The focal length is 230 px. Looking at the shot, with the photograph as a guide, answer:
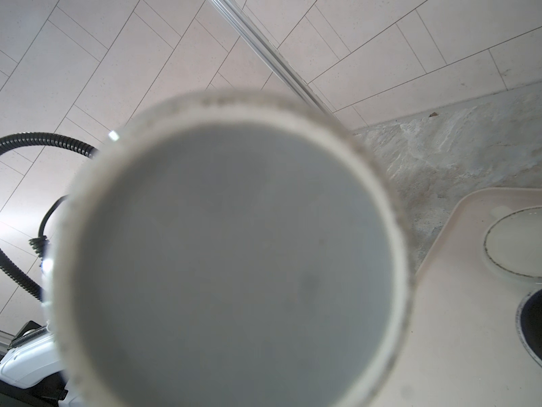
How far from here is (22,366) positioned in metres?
0.26

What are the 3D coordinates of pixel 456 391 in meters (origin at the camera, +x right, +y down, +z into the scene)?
(0.208, 0.199, 0.275)

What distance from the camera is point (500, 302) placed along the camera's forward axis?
298 mm

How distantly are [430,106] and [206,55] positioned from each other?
23.04 inches

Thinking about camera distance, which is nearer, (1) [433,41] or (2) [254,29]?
(1) [433,41]

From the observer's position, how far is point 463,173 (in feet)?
1.41

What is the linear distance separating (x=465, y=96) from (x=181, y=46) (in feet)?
2.24

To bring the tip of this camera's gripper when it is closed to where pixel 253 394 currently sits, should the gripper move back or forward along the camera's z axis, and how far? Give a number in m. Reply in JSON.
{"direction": "back", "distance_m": 0.031}

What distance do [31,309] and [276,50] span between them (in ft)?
3.24

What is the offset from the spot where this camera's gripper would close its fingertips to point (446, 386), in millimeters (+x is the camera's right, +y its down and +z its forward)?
(217, 144, 193)

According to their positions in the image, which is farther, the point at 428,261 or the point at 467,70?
the point at 467,70

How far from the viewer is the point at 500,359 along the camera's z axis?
0.27 m

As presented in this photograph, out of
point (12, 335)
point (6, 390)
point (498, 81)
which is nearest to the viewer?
point (6, 390)

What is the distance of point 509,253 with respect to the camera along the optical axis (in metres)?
0.25

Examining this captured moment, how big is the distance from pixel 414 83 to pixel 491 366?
0.52m

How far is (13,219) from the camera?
20.18 inches

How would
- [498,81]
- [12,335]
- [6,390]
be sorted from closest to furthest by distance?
[6,390]
[498,81]
[12,335]

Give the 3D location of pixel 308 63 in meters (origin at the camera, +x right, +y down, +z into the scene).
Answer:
(0.099, -0.364, 0.688)

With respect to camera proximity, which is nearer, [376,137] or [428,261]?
[428,261]

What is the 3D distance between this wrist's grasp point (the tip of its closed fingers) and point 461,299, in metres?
0.35

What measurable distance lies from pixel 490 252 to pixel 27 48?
3.051ft

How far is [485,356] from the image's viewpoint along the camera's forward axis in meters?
0.28

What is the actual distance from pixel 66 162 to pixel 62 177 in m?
0.04

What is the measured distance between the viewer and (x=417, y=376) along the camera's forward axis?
0.30m

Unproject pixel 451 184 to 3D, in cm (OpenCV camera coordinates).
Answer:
(30.1, -2.7, 43.4)

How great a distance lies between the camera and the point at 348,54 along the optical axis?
0.60 meters

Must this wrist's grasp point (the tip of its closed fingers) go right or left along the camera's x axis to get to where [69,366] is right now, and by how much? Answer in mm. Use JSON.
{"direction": "left", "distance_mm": 54}
